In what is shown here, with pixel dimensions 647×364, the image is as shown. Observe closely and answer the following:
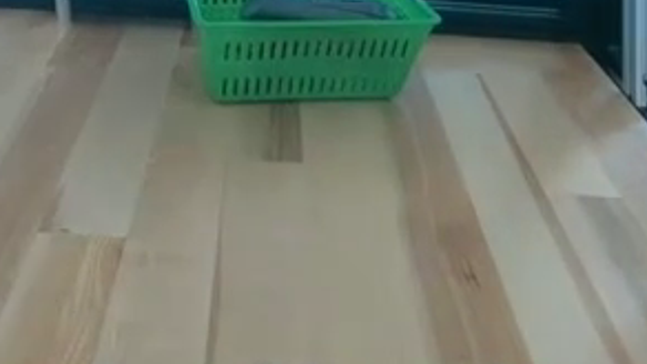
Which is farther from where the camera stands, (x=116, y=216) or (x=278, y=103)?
(x=278, y=103)

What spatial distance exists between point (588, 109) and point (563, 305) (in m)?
0.222

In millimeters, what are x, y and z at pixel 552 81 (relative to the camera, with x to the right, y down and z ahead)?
(164, -71, 555)

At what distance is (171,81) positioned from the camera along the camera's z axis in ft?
1.599

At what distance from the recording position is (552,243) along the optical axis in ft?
1.239

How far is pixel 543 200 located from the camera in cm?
41.1

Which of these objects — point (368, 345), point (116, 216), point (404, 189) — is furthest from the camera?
point (404, 189)

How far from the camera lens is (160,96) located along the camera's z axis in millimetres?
467

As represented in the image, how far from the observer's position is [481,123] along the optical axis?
0.483 meters

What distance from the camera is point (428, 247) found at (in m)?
0.361

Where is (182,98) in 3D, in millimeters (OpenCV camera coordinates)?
(-92, -53, 467)

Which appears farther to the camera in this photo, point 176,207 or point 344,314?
point 176,207

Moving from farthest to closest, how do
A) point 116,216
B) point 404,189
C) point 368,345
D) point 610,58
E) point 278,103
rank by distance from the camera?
point 610,58 > point 278,103 > point 404,189 > point 116,216 > point 368,345

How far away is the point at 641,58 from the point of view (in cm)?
53.9

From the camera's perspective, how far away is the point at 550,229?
1.271 ft

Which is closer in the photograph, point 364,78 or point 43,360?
point 43,360

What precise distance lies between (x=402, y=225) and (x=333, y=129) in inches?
4.00

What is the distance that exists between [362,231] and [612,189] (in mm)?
157

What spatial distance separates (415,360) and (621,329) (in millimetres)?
99

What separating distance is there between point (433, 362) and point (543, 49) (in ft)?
1.248

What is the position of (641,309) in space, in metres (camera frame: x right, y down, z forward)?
(0.144, 0.059, 0.340)

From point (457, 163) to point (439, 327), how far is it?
0.482 ft

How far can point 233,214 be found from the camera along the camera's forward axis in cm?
36.6
